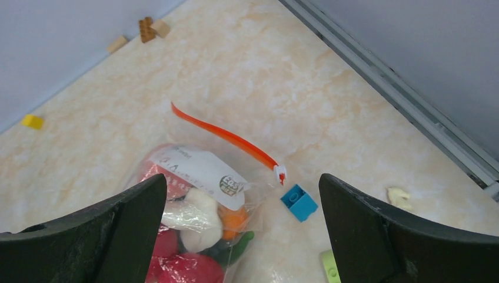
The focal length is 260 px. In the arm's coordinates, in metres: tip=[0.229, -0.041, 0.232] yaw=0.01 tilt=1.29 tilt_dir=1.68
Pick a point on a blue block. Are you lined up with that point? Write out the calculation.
Blue block: at (296, 200)
Going straight down, the gripper lands at: (294, 221)
Error right in the picture ≈ 0.007 m
Error up in the picture ≈ 0.025 m
Picture right, in the arm's axes = (cos(yaw), sin(yaw)) = (cos(0.01), sin(0.01)) = (1.000, 0.010)
Picture up, in the arm's axes = (-sin(yaw), cos(yaw)) = (-0.010, 1.000)
Move = error right * picture right + error up * picture up = 0.007 * (1.000, 0.010) + 0.025 * (-0.010, 1.000) = (0.007, 0.025) m
New position = tip + move = (0.229, -0.041) + (0.007, 0.025) = (0.236, -0.016) m
Distance to move = sqrt(0.007^2 + 0.025^2) = 0.026 m
Lined up (within 0.02 m)? 0.026 >= 0.02, so no
